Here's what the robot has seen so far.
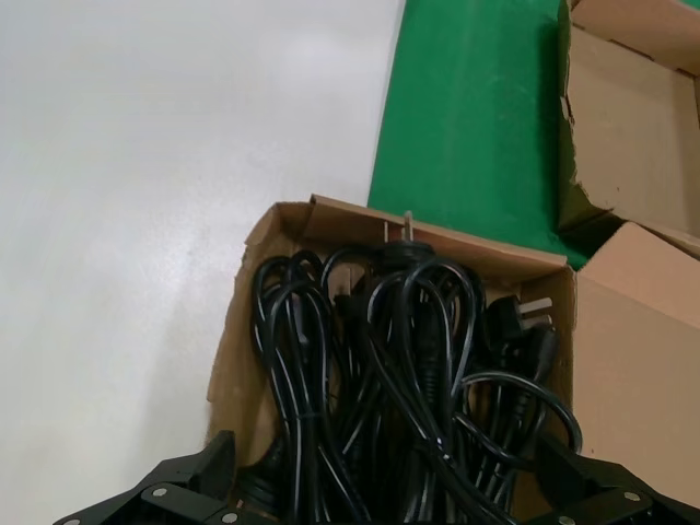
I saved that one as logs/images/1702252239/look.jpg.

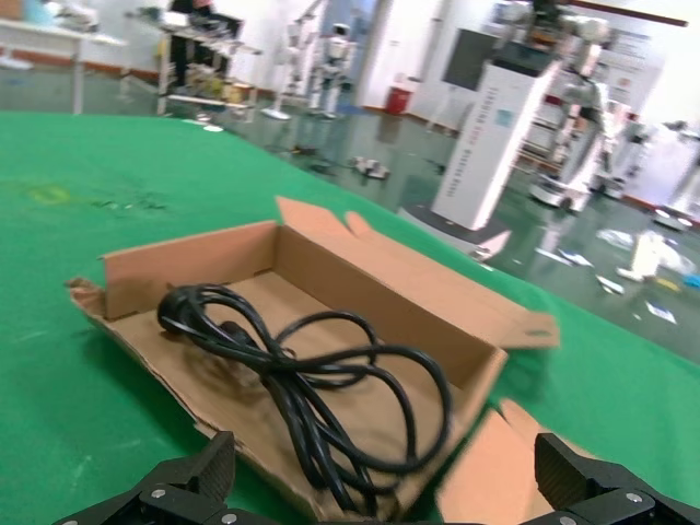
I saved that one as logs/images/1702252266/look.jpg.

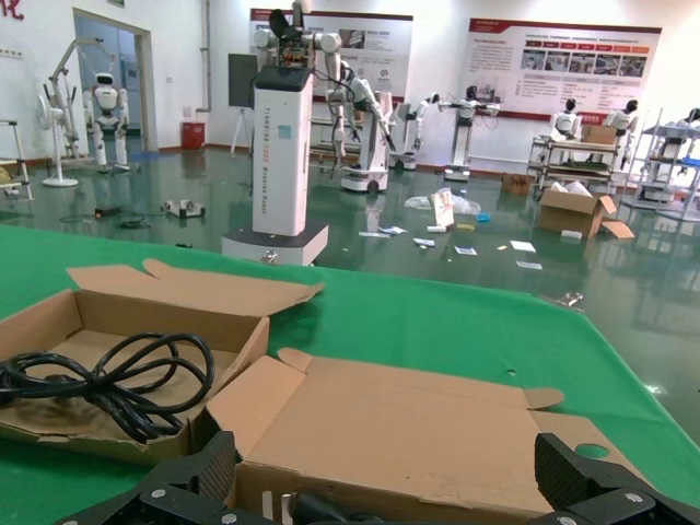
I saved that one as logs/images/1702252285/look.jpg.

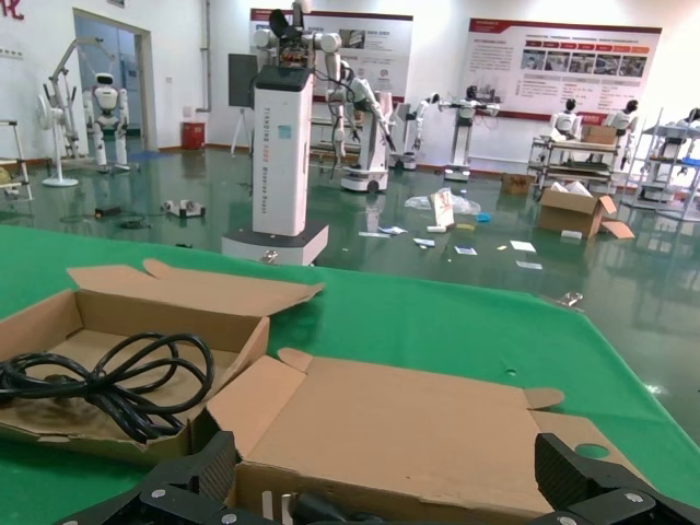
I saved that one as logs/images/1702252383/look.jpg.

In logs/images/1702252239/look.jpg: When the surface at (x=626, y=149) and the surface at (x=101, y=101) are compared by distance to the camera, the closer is the surface at (x=101, y=101).
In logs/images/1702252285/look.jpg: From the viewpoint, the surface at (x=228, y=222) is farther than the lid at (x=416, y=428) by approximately 354.5 cm.
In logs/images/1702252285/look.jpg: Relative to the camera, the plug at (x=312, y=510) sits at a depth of 25.9 cm.
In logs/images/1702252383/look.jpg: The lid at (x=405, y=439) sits 34.9 cm from the camera.
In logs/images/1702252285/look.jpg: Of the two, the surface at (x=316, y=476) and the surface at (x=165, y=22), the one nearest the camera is the surface at (x=316, y=476).
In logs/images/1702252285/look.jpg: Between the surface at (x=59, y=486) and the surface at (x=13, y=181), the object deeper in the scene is the surface at (x=13, y=181).
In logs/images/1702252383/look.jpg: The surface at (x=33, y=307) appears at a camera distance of 45.9 cm.
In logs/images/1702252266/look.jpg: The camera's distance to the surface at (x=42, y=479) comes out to 20.9 cm.
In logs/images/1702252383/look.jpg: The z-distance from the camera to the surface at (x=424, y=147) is 680.1 cm.
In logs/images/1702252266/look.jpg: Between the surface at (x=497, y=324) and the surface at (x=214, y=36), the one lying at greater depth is the surface at (x=214, y=36).
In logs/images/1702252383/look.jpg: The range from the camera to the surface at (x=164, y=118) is 638.9 cm.
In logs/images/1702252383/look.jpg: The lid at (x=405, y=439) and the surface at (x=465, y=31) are 715.5 cm apart.
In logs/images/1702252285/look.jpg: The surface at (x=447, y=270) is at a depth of 313.5 cm.
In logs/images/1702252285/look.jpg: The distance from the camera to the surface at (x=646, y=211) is 580.3 cm.
